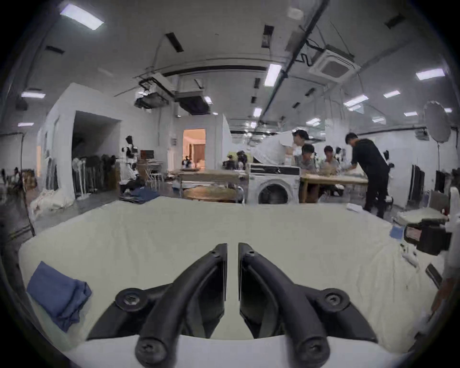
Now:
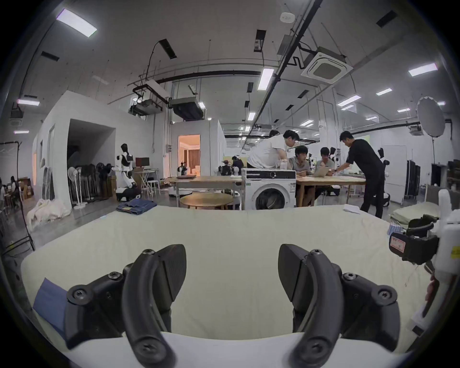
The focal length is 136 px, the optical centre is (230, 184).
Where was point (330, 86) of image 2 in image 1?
[338, 85]
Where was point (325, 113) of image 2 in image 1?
[332, 112]
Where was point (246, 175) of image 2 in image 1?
[250, 170]
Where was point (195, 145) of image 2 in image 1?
[200, 140]
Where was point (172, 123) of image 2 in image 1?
[178, 117]
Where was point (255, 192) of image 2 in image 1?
[258, 187]
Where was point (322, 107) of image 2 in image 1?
[329, 106]
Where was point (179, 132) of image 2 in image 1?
[185, 126]
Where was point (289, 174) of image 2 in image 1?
[293, 171]
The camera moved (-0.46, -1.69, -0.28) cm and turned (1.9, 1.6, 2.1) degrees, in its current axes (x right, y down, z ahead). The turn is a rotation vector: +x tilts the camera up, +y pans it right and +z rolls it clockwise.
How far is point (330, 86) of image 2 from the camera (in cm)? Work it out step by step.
In image 1: (338, 85)
Lens distortion: too large to triangulate
Depth ≈ 338.3 cm
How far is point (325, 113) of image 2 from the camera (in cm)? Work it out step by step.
In image 1: (332, 112)
Lens distortion: too large to triangulate
Depth ≈ 495.9 cm
